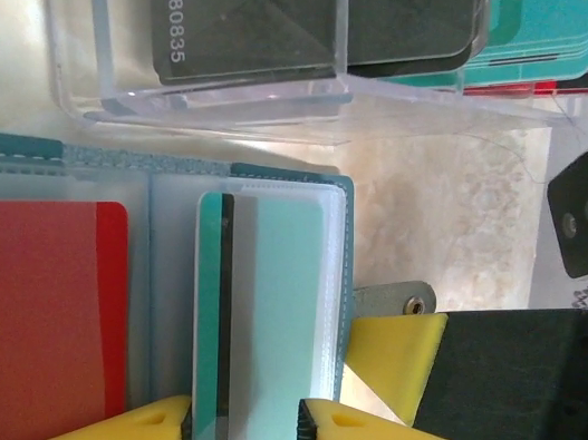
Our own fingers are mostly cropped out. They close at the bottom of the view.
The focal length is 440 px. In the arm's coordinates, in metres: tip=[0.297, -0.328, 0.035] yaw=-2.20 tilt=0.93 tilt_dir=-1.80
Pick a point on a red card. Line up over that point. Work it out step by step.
Red card: pixel (11, 287)
Where the gripper would land: (234, 412)
Gap right in the image ≈ -0.041 m
Gap up in the image ≈ 0.033 m
Image right, in the arm's axes = (cos(yaw), sin(yaw)) = (cos(-2.20), sin(-2.20)) = (-0.589, -0.808)
Image up, in the arm's axes = (-sin(yaw), cos(yaw)) = (0.808, -0.589)
Move = gap right × image right + gap up × image up = -0.041 × (-0.589, -0.808) + 0.033 × (0.808, -0.589) = (0.051, 0.014) m
New position = tip + move = (0.297, -0.328) + (0.051, 0.014) = (0.348, -0.314) m
Length of the move = √(0.051² + 0.014²) = 0.053 m
Already lined up (within 0.02 m)? 0.053 ≥ 0.02, so no
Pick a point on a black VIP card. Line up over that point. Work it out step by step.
Black VIP card: pixel (212, 32)
Where the gripper would land: (234, 412)
Gap right in the image ≈ -0.010 m
Gap up in the image ≈ 0.075 m
Image right, in the arm's axes = (cos(yaw), sin(yaw)) = (cos(-2.20), sin(-2.20)) = (-0.589, -0.808)
Image up, in the arm's axes = (-sin(yaw), cos(yaw)) = (0.808, -0.589)
Move = gap right × image right + gap up × image up = -0.010 × (-0.589, -0.808) + 0.075 × (0.808, -0.589) = (0.066, -0.036) m
New position = tip + move = (0.297, -0.328) + (0.066, -0.036) = (0.363, -0.364) m
Length of the move = √(0.066² + (-0.036)²) = 0.075 m
Already lined up (within 0.02 m)? 0.075 ≥ 0.02, so no
